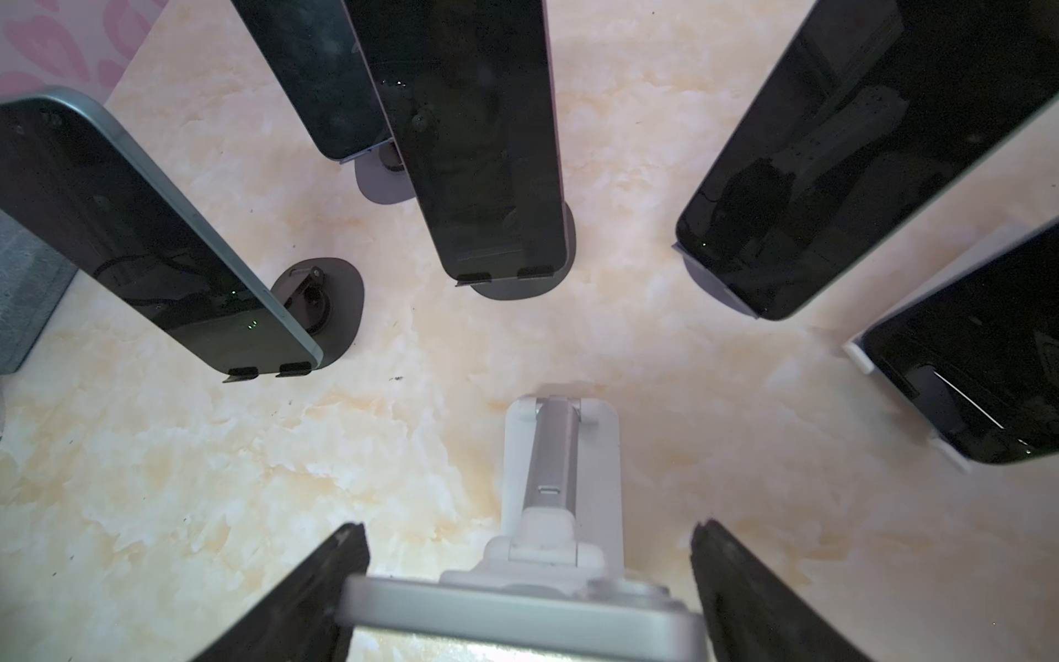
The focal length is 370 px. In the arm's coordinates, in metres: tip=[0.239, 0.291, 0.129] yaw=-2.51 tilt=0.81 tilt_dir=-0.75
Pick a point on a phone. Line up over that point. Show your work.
Phone: at (86, 191)
Where the gripper would land: (522, 544)
Error right in the picture ≈ -0.164 m
Error up in the picture ≈ 0.110 m
Picture right, in the arm's axes = (cos(yaw), sin(yaw)) = (cos(-2.51), sin(-2.51)) = (-0.807, -0.590)
Picture up, in the arm's axes = (-sin(yaw), cos(yaw)) = (0.590, -0.807)
Move = error right × picture right + error up × picture up = -0.164 × (-0.807, -0.590) + 0.110 × (0.590, -0.807) = (0.197, 0.008) m
Goal = tip + move = (0.239, 0.291) + (0.197, 0.008) = (0.436, 0.299) m
Length of the move = √(0.197² + 0.008²) = 0.197 m
Already lined up (within 0.02 m)? 0.197 ≥ 0.02, so no
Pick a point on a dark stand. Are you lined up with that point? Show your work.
Dark stand: at (317, 288)
Where the gripper would land: (522, 544)
Error right in the picture ≈ -0.175 m
Error up in the picture ≈ 0.135 m
Picture right, in the arm's axes = (cos(yaw), sin(yaw)) = (cos(-2.51), sin(-2.51)) = (-0.807, -0.590)
Picture up, in the arm's axes = (-sin(yaw), cos(yaw)) = (0.590, -0.807)
Move = error right × picture right + error up × picture up = -0.175 × (-0.807, -0.590) + 0.135 × (0.590, -0.807) = (0.221, -0.006) m
Goal = tip + move = (0.239, 0.291) + (0.221, -0.006) = (0.460, 0.285) m
Length of the move = √(0.221² + (-0.006)²) = 0.221 m
Lined up (within 0.02 m)? 0.221 ≥ 0.02, so no
